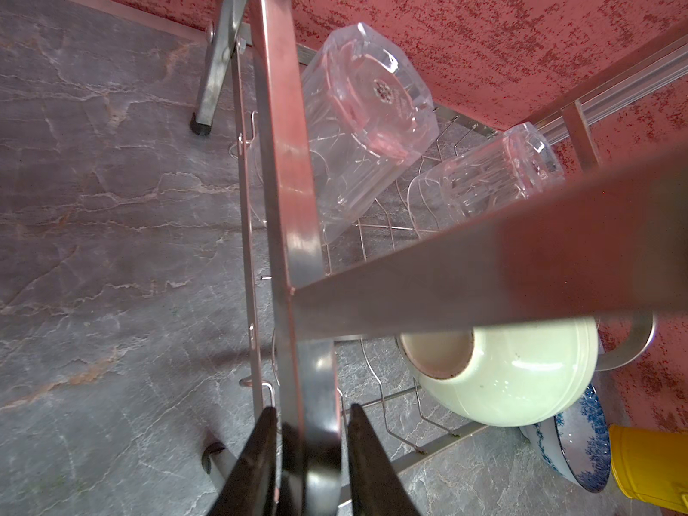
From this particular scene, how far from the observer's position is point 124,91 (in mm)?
201

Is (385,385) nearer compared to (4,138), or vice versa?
(4,138)

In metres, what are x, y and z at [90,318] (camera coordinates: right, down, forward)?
(-0.153, 0.034, 0.159)

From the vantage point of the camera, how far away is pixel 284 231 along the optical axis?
0.080 meters

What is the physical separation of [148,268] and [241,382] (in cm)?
9.7

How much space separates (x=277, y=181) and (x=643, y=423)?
0.819m

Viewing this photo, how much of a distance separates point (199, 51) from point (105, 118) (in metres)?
0.106

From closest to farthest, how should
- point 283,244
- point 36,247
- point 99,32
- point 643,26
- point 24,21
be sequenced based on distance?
point 283,244
point 36,247
point 24,21
point 99,32
point 643,26

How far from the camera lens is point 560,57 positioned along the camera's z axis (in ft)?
1.492

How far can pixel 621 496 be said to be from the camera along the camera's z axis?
472 mm

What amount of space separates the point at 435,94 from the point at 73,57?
440 mm

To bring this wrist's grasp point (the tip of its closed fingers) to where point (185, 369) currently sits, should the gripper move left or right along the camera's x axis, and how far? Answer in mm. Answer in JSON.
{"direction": "left", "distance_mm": 94}

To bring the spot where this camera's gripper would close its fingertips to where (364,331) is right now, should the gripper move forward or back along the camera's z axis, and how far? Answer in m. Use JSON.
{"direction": "back", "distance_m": 0.033}

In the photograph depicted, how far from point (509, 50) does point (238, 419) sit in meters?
0.514

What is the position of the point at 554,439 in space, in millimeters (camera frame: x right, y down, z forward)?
(211, 172, 322)

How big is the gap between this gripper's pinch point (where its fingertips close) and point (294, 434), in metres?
0.021

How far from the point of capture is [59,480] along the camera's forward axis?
0.136 metres

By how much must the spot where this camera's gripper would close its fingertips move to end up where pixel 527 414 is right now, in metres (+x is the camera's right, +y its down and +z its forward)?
(0.108, 0.028, 0.074)

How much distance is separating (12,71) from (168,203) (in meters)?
0.119

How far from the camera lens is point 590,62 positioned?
1.601ft

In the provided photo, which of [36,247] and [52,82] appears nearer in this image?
[36,247]

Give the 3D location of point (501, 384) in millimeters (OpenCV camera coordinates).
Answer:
(80, 61, 159)

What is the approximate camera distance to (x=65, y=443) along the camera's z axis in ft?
0.461

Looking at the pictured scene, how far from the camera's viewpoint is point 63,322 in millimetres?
151

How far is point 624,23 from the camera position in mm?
425

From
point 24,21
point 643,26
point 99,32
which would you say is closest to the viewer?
point 24,21
